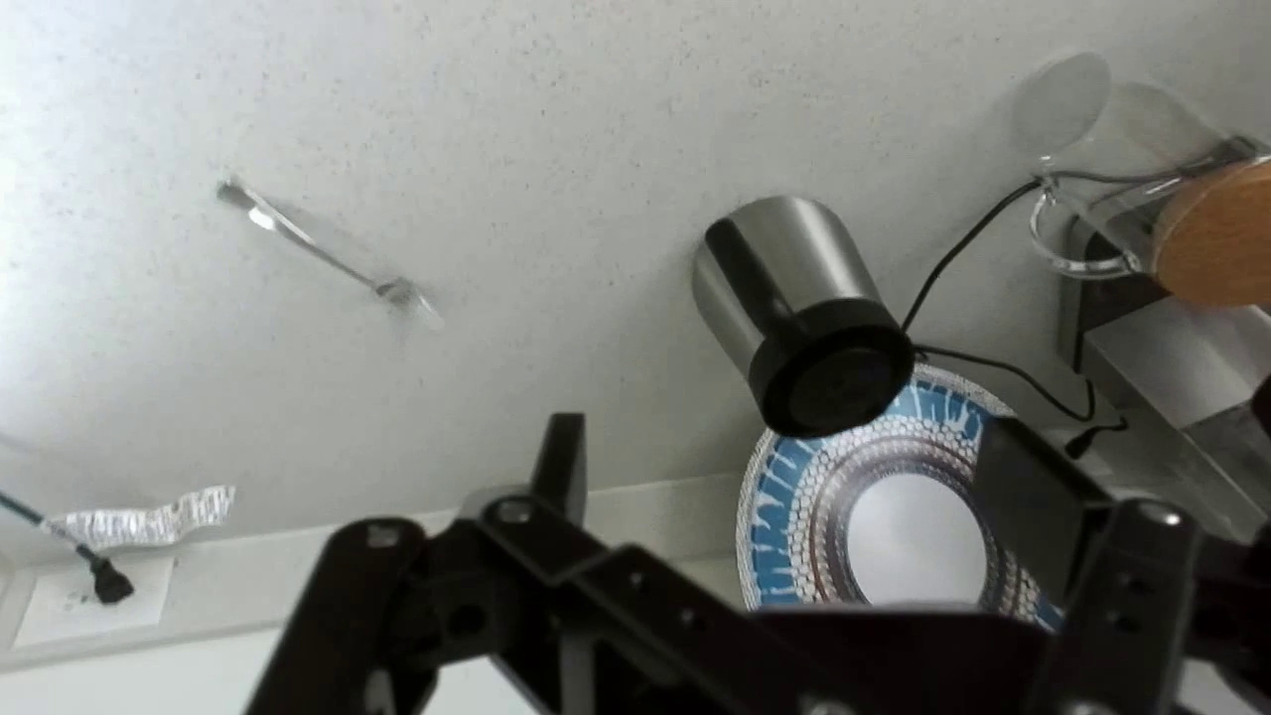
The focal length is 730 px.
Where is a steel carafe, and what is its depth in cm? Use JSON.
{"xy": [795, 289], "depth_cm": 57.7}
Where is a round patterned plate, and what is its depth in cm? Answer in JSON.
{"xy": [914, 536], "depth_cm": 82.0}
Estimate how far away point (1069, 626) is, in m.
0.084
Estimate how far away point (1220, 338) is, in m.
0.767
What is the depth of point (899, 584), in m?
0.797
